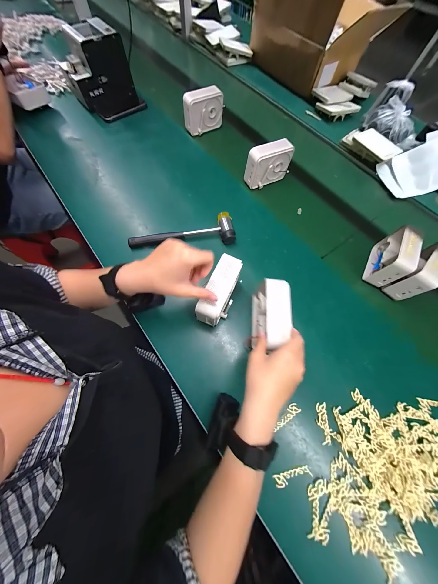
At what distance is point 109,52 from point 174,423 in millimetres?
1112

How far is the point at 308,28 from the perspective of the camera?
0.72m

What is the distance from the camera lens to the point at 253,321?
40.8 centimetres

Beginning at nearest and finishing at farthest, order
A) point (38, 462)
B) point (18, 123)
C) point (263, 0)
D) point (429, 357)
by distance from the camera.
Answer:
point (38, 462), point (429, 357), point (18, 123), point (263, 0)

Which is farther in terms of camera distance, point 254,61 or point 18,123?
point 254,61

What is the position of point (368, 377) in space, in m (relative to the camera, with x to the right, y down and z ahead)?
(0.295, 0.170, 0.370)

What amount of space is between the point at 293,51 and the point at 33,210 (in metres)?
1.16

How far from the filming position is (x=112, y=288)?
0.29m

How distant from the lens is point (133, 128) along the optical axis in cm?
62.7

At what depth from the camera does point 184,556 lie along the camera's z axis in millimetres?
203

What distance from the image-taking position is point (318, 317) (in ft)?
1.38

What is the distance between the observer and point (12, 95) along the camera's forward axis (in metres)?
0.58

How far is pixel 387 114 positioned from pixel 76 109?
1073mm

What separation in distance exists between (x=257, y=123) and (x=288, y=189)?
44.1 centimetres

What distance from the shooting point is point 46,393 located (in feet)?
0.54

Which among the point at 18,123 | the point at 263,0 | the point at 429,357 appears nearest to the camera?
the point at 429,357

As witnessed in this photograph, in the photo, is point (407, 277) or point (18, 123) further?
point (18, 123)

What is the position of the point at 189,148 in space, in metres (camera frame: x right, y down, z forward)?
(-0.098, -0.476, 0.628)

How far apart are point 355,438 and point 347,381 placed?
0.09 m

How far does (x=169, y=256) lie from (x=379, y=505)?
1.670 feet

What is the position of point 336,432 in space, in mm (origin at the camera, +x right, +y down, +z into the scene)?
(209, 251, 332)

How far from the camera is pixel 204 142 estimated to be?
0.66 metres

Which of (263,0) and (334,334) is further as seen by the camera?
(263,0)
